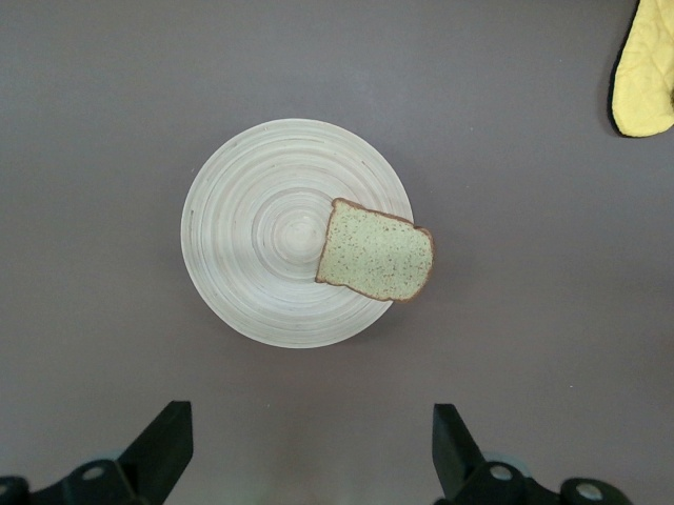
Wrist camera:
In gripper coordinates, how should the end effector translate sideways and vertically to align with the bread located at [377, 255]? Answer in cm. 5.7 centimetres right / 3.3 centimetres up.
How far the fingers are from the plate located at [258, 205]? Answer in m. 0.410 metres.
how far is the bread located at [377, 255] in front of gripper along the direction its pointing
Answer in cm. 35.9 centimetres.
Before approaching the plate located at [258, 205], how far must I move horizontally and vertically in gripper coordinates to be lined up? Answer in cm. 9.8 centimetres left / 9.7 centimetres up.
